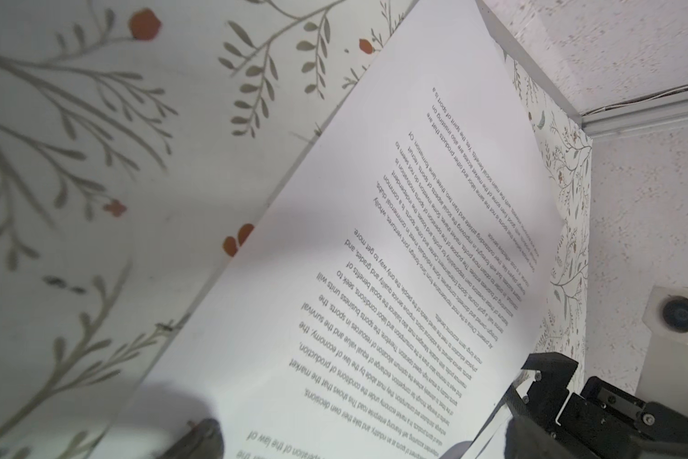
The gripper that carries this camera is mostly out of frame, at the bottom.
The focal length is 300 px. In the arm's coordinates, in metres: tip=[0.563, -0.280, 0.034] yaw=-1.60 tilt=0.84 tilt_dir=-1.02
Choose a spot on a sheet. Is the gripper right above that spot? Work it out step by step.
Sheet: pixel (350, 350)
Spot straight below the gripper: (299, 393)
Gap right in the picture ≈ 0.027 m
Gap up in the picture ≈ 0.010 m
Picture right, in the arm's axes = (cos(yaw), sin(yaw)) = (cos(-1.60), sin(-1.60)) = (-0.029, -1.000)
Picture up, in the arm's axes = (-sin(yaw), cos(yaw)) = (1.000, -0.029)
Move = gap right × picture right + gap up × picture up = 0.027 × (-0.029, -1.000) + 0.010 × (1.000, -0.029) = (0.009, -0.027) m
Goal = tip + move = (0.563, -0.280) + (0.009, -0.027) = (0.572, -0.307) m
Distance to move = √(0.009² + (-0.027)²) = 0.028 m
Lined up (within 0.02 m)? 0.028 ≥ 0.02, so no
